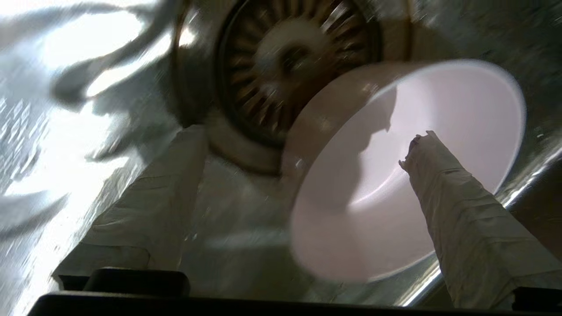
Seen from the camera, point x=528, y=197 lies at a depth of 23.8 cm.
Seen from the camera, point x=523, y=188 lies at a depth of 23.8 cm.
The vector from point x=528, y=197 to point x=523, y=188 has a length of 0.8 cm.
